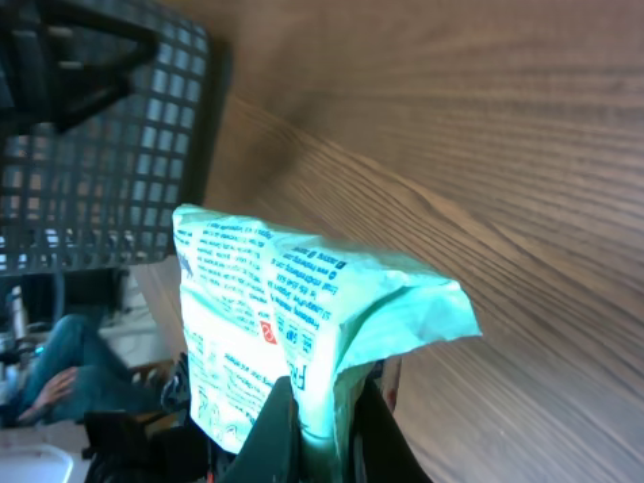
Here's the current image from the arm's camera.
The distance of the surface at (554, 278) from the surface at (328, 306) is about 8.8 in.
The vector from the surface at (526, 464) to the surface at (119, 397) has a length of 78.0 in.
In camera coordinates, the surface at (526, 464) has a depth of 10.2 in.
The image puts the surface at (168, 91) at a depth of 22.5 in.
